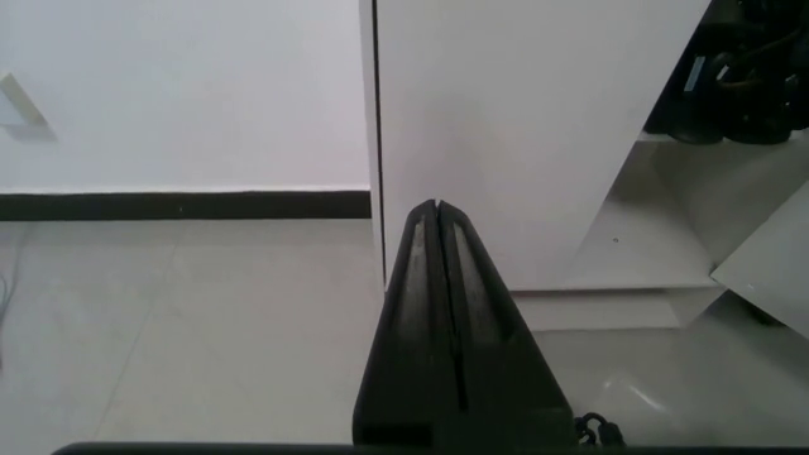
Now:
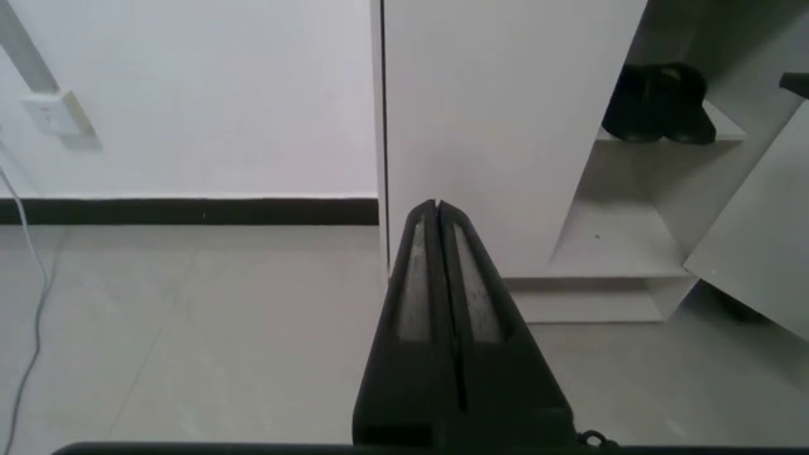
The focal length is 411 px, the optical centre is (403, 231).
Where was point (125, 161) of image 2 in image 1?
[86, 152]
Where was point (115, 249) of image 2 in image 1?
[84, 248]
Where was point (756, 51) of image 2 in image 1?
out of view
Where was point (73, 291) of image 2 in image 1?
[38, 297]
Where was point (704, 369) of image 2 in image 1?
[725, 383]
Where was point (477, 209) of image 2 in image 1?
[486, 224]
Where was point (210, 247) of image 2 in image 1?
[188, 245]
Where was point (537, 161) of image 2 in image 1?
[561, 173]
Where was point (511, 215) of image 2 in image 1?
[525, 230]
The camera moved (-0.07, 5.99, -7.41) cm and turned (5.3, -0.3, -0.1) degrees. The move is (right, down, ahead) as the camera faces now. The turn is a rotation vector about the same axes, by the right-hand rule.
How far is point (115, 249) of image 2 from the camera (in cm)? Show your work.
Match in image 1: (84, 248)
Lens distortion: small
Without the rotation = (84, 248) rotated by (-5.3, 0.3, 0.1) degrees = (85, 286)
Disparity in y = 286 - 249 = 37 px
Pixels from centre = 286 - 231 = 55 px
Depth = (focal length · move down - pixels from centre · move ahead) / disparity = (411 · 5.99 - 55 · (-7.41)) / 37 = (2461.89 - (-407.55)) / 37 = 2869.44 / 37 = 77.6 cm
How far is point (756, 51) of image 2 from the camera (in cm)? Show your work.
Match in image 1: out of view, so can't triangulate
Depth by eye ≈ 49.0 cm
